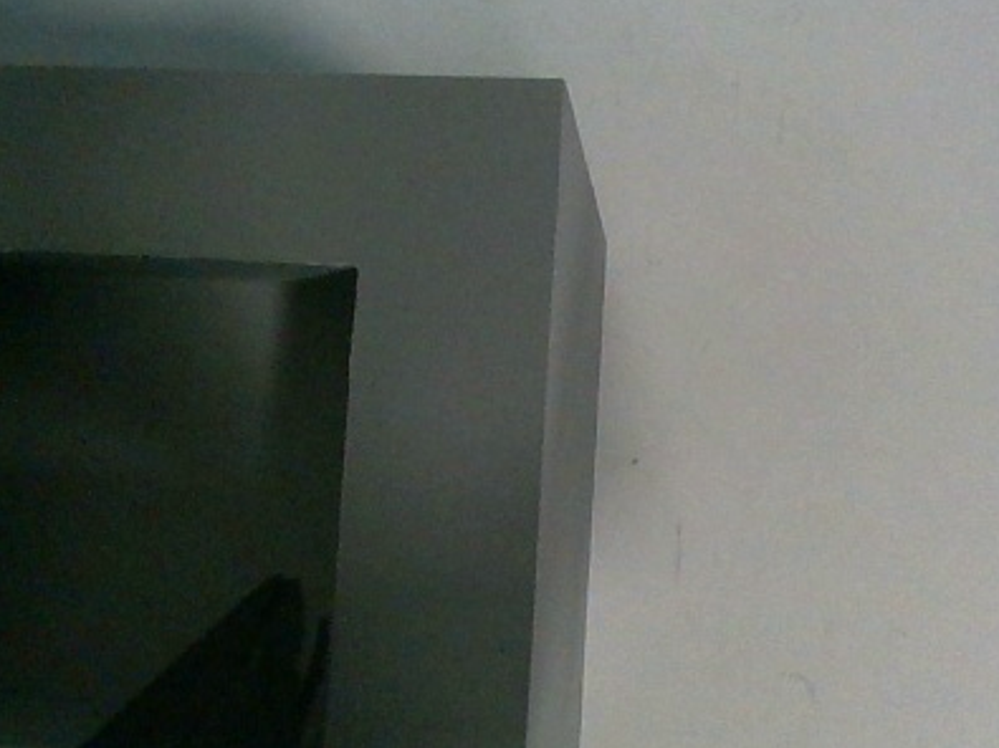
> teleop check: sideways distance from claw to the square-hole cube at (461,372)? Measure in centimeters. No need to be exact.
The left/right displacement of the square-hole cube at (461,372) relative to the tool tip is 2 centimeters left.
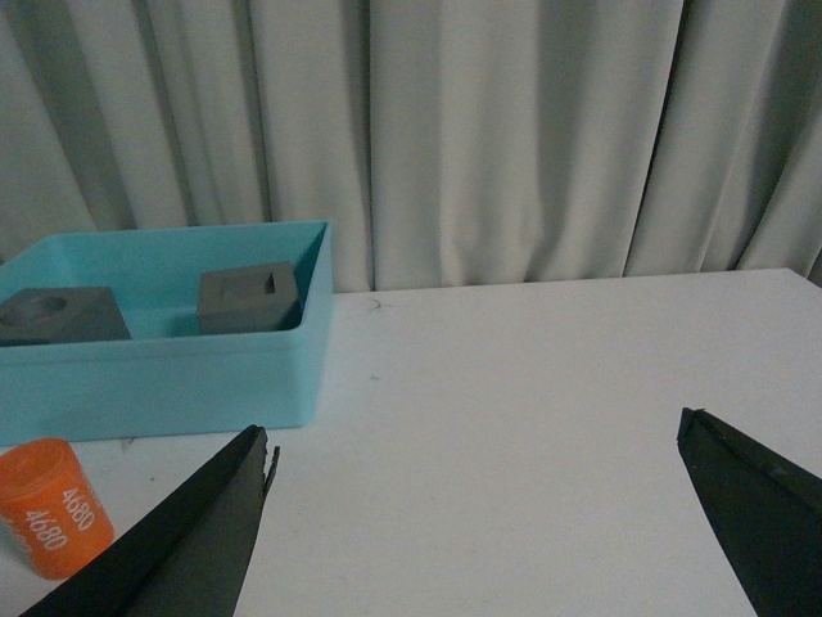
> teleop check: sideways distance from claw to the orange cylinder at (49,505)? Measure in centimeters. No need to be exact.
The left/right displacement of the orange cylinder at (49,505) relative to the tool tip is 22 centimeters left.
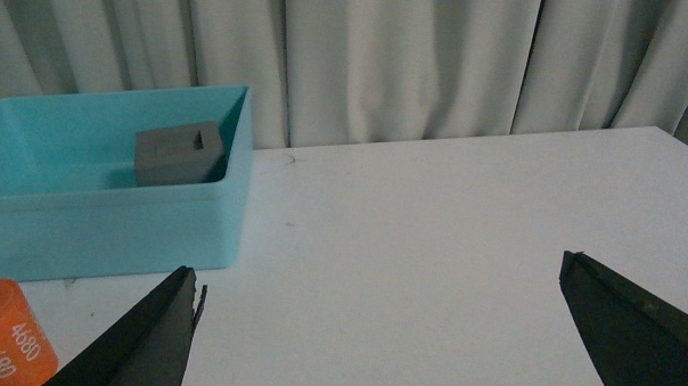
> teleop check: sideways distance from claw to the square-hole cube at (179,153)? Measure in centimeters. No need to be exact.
The left/right displacement of the square-hole cube at (179,153) relative to the tool tip is 16 centimeters left.
